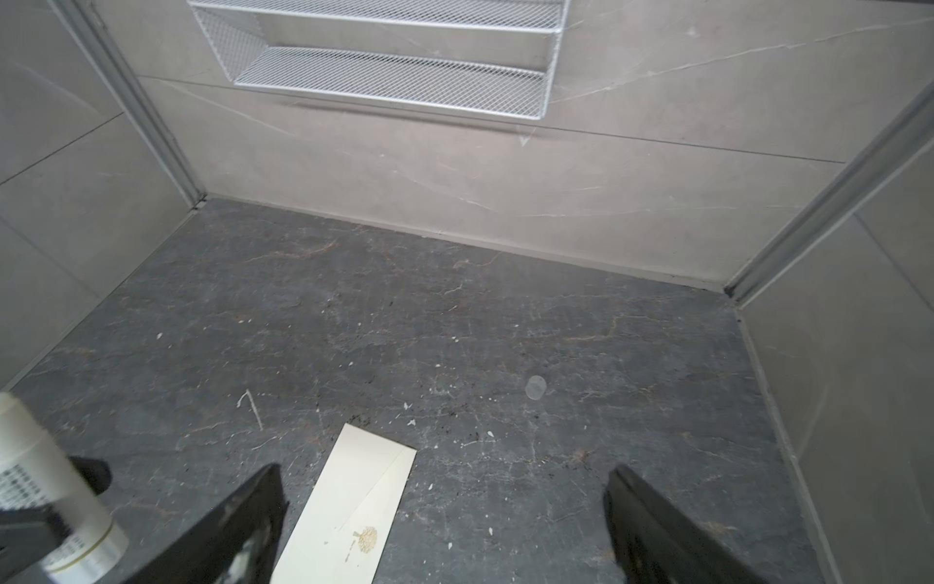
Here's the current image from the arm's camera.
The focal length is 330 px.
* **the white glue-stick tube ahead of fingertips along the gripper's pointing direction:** 1.2 inches
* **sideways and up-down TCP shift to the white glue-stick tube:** 6.7 inches left, 3.3 inches down
